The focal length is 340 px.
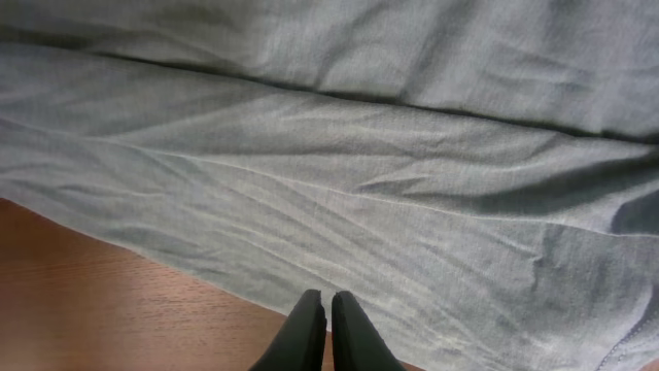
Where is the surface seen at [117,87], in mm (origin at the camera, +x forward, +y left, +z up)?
(181, 114, 53)

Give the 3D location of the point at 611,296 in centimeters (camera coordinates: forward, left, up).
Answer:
(17.6, -15.1, -6.0)

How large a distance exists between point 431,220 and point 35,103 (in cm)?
23.8

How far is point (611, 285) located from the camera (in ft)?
0.569

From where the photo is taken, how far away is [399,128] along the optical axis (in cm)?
16.0

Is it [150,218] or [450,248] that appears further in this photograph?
[150,218]

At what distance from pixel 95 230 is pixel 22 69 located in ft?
0.345

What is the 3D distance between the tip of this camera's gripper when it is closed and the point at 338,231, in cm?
9.7

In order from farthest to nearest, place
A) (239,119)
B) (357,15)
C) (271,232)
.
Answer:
(271,232) → (239,119) → (357,15)

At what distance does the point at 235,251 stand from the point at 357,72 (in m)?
0.132

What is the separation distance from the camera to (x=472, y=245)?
17.9cm

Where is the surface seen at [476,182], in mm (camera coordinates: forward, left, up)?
(164, -74, 1)

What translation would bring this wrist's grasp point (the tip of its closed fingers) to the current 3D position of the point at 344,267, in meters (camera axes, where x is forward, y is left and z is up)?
(0.106, -0.011, -0.015)

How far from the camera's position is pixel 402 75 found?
0.497ft

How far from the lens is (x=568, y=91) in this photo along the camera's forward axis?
141 mm

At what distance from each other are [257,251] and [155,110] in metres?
0.100

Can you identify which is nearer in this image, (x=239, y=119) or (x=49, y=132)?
(x=239, y=119)

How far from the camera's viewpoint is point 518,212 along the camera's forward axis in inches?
6.54

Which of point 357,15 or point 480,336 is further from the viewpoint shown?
point 480,336

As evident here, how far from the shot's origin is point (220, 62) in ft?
0.539

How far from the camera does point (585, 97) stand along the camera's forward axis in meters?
0.141

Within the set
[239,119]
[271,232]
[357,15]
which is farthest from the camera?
[271,232]

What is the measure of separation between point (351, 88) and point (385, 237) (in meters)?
0.083

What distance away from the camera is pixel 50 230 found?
9.29 inches

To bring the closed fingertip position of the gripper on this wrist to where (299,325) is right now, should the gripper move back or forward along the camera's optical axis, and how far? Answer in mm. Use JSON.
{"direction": "back", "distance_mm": 25}

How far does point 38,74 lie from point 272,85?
13.9 cm

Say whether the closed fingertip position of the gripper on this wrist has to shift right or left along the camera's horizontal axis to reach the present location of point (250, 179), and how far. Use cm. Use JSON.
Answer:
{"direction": "left", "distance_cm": 4.2}
